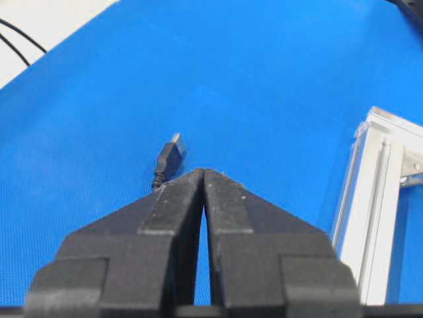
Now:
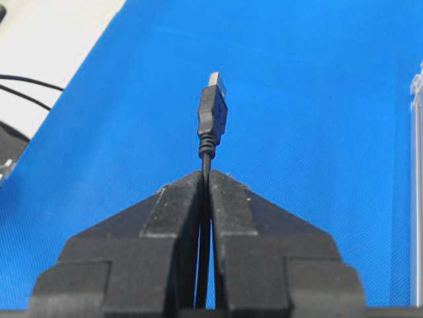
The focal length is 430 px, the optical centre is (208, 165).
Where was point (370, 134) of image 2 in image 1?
[311, 159]
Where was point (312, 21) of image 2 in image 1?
[287, 56]
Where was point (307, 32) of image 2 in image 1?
[280, 63]
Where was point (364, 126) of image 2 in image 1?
[308, 151]
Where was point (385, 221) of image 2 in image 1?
hidden
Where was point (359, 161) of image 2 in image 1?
[297, 177]
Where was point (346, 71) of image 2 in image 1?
[304, 103]
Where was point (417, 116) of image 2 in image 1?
[353, 152]
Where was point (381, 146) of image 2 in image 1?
[318, 170]
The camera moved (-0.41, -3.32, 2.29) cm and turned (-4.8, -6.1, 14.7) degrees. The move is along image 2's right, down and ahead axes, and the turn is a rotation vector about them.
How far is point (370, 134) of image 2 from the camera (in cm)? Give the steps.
In image 1: (311, 159)
Lens distortion: small
Without the rotation = (311, 159) rotated by (4.8, 6.1, -14.7) degrees = (351, 89)
Shift in y = 89 - 134 = -45 px
Pixels from centre = 89 - 165 = -76 px
Depth = (focal length · move down - pixels from centre · move ahead) / shift = (430 · (-3.32) - (-76) · 2.29) / (-45) = (-1427.6 - (-174.04)) / (-45) = -1253.56 / (-45) = 27.9 cm
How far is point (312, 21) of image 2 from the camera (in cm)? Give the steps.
In image 1: (287, 56)
Lens distortion: small
Without the rotation = (287, 56) rotated by (4.8, 6.1, -14.7) degrees = (301, -9)
Shift in y = -9 - 21 = -30 px
Pixels from centre = -9 - 165 = -174 px
Depth = (focal length · move down - pixels from centre · move ahead) / shift = (430 · (-3.32) - (-174) · 2.29) / (-30) = (-1427.6 - (-398.46)) / (-30) = -1029.14 / (-30) = 34.3 cm
